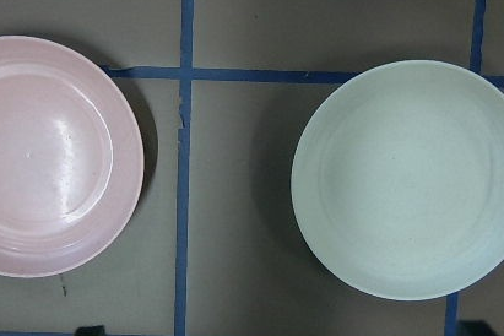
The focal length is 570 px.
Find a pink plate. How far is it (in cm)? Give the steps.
Location: (21, 142)
Edges: (20, 37), (20, 276)
Size in the image = 276 - 37 = 239 px
Actual size ~ 20.7 cm
Depth = focal length * actual size / size in the image = 570 * 20.7 / 239 = 49.4 cm
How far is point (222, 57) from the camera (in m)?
0.481
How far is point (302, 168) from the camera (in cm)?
47.6
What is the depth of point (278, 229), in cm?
50.2
